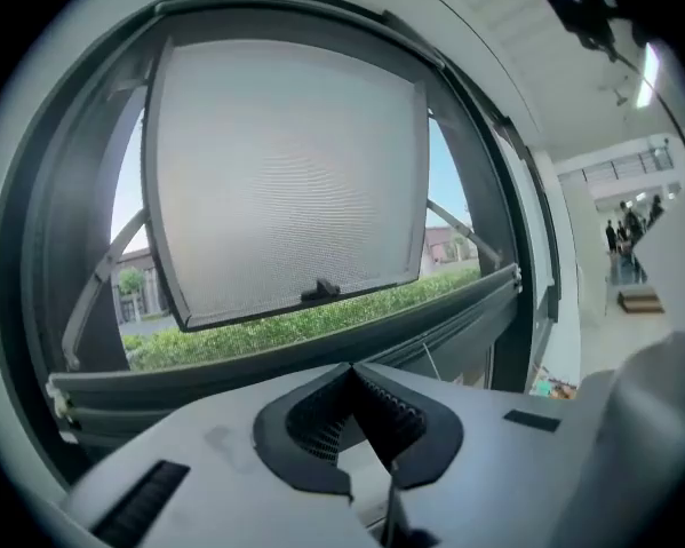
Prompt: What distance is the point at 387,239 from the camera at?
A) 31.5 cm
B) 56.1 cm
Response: B

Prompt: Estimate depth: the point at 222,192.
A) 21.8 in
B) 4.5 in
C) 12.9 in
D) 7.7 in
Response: C

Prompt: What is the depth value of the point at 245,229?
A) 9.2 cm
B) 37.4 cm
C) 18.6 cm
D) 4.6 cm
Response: B

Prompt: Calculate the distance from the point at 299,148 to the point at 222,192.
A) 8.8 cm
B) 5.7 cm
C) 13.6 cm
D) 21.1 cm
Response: D

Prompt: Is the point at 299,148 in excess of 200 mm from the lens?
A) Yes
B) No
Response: A

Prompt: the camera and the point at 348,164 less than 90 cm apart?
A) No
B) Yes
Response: B

